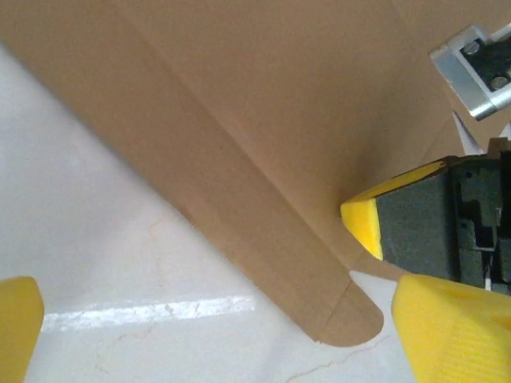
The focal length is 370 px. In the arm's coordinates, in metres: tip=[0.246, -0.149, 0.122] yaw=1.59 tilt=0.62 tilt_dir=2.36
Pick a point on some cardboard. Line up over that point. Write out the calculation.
Cardboard: pixel (255, 70)
Where the gripper would land: (122, 220)
Offset right in the picture ≈ 0.079 m
Offset up in the picture ≈ 0.081 m
Picture right, in the arm's axes = (cos(yaw), sin(yaw)) = (cos(1.59), sin(1.59)) = (-0.019, 1.000)
Picture up, in the arm's axes = (-sin(yaw), cos(yaw)) = (-1.000, -0.019)
Move = offset right * picture right + offset up * picture up = 0.079 * (-0.019, 1.000) + 0.081 * (-1.000, -0.019) = (-0.083, 0.077) m
New position = tip + move = (0.246, -0.149) + (-0.083, 0.077) = (0.163, -0.072) m
Length of the move = sqrt((-0.083)^2 + 0.077^2) = 0.113 m
Lined up already (within 0.02 m)? 0.113 >= 0.02, so no
